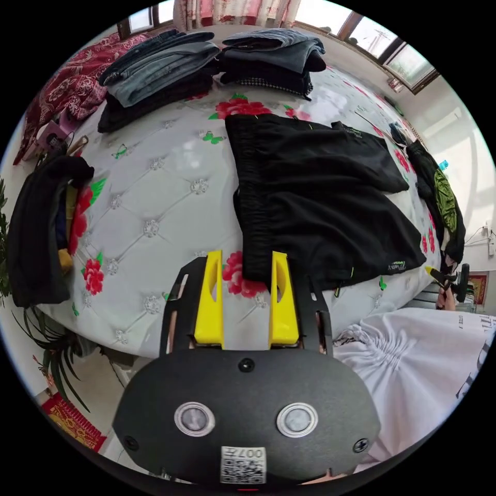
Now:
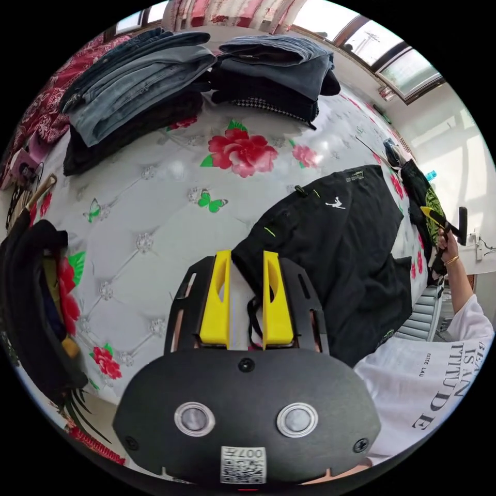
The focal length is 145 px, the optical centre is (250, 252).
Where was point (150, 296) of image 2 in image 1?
[150, 202]
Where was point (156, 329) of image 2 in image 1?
[148, 231]
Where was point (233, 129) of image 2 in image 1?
[236, 98]
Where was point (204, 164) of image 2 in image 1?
[211, 117]
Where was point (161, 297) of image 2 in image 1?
[159, 201]
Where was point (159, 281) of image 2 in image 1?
[161, 189]
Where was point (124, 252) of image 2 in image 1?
[139, 172]
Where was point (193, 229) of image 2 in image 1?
[196, 154]
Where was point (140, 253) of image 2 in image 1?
[152, 171]
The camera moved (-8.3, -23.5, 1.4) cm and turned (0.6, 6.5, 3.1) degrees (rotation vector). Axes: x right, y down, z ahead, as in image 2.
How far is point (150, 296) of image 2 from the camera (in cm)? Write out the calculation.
Same point in image 1: (150, 202)
Lens distortion: too large to triangulate
Estimated depth ≈ 29.8 cm
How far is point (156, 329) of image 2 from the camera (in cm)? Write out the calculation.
Same point in image 1: (148, 231)
Lens distortion: too large to triangulate
Estimated depth ≈ 29.2 cm
